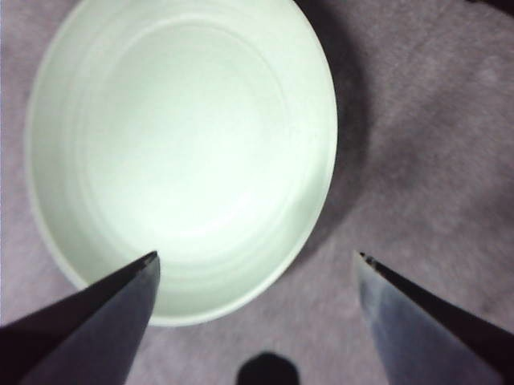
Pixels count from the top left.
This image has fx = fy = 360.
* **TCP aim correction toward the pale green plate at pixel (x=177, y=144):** 5.3 cm left, then 1.8 cm up
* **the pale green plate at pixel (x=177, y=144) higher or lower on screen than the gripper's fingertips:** higher
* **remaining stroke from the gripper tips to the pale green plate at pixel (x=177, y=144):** 10.5 cm
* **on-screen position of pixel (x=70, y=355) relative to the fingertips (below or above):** below
